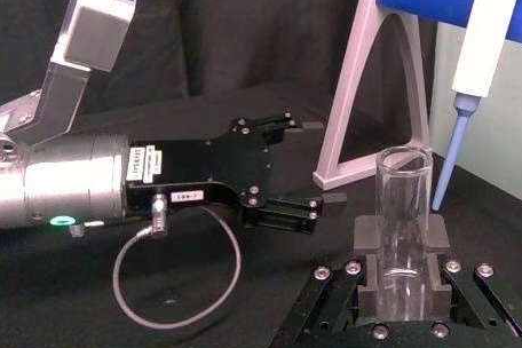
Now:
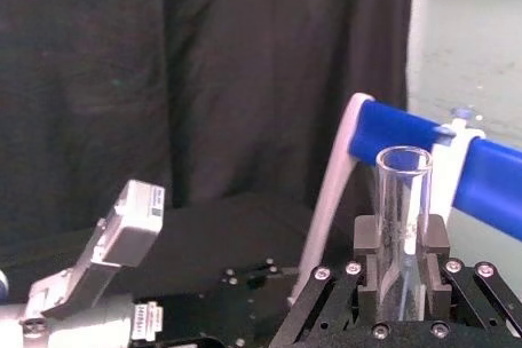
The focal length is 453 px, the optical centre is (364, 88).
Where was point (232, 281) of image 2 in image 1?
[244, 130]
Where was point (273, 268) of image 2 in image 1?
[291, 122]
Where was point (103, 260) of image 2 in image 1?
[65, 59]
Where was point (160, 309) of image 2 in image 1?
[160, 153]
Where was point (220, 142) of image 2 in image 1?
[234, 25]
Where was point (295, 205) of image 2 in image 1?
[319, 93]
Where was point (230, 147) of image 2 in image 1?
[246, 30]
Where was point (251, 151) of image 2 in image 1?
[269, 36]
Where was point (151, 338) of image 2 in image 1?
[149, 180]
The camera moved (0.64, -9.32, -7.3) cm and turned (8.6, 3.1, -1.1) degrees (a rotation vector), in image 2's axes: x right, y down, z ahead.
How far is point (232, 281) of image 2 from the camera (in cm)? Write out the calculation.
In image 1: (244, 130)
Lens distortion: small
Without the rotation = (244, 130) rotated by (-8.6, -3.1, 1.1) degrees = (212, 199)
Shift in y = 199 - 281 = -82 px
Pixels from centre = 199 - 88 = 111 px
Depth = (focal length * move down - pixels from centre * move ahead) / shift = (453 * (-9.32) - 111 * (-7.3)) / (-82) = (-4221.96 - (-810.3)) / (-82) = -3411.66 / (-82) = 41.6 cm
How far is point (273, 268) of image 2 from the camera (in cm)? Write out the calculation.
In image 1: (291, 122)
Lens distortion: small
Without the rotation = (291, 122) rotated by (-8.6, -3.1, 1.1) degrees = (262, 191)
Shift in y = 191 - 268 = -77 px
Pixels from centre = 191 - 88 = 103 px
Depth = (focal length * move down - pixels from centre * move ahead) / shift = (453 * (-9.32) - 103 * (-7.3)) / (-77) = (-4221.96 - (-751.9)) / (-77) = -3470.06 / (-77) = 45.1 cm
